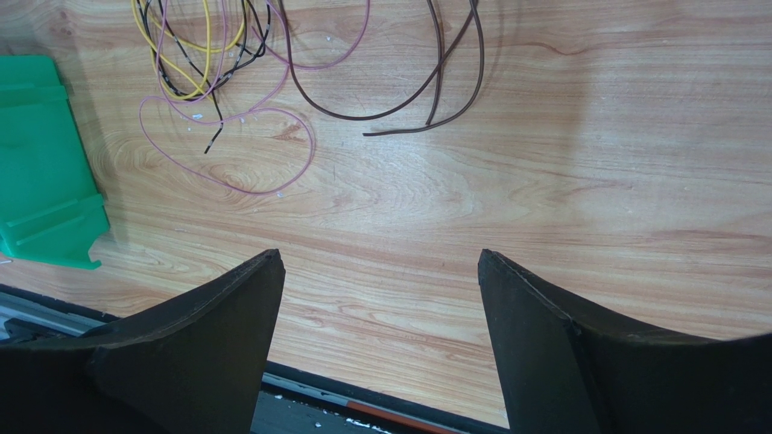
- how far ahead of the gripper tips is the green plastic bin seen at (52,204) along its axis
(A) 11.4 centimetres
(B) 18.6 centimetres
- (A) 11.4 centimetres
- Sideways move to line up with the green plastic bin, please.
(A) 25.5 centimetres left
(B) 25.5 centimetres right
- (A) 25.5 centimetres left
